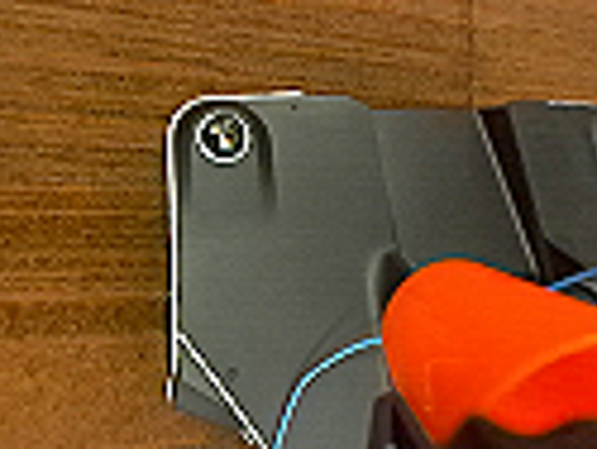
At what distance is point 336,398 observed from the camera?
0.404m

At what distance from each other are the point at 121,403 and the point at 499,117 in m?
0.694

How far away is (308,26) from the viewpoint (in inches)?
29.21

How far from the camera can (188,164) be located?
0.455 m

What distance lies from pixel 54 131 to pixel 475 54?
68.8cm

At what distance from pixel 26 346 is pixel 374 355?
0.537 m

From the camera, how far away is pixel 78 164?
612mm

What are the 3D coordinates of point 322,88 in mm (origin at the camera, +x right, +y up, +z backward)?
(38, 211, -668)

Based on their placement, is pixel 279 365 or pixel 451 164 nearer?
pixel 279 365

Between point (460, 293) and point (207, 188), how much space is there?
0.346 m

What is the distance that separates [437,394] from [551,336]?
1.34 inches

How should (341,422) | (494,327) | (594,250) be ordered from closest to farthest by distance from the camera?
1. (494,327)
2. (341,422)
3. (594,250)

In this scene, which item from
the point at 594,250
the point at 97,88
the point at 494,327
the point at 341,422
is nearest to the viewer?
the point at 494,327

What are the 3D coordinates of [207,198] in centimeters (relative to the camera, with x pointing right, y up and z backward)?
(-9.1, 2.7, -44.8)

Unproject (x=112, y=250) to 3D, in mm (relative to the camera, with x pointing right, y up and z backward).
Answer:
(-257, -37, -626)

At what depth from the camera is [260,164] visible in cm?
46.5

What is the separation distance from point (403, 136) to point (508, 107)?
0.146 meters

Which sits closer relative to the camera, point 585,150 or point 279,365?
point 279,365

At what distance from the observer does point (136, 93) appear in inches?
25.32

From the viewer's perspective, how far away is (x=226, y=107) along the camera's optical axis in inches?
18.49

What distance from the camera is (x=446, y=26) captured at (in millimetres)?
762

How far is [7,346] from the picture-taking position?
0.657 metres

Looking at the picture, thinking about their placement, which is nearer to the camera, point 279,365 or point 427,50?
point 279,365
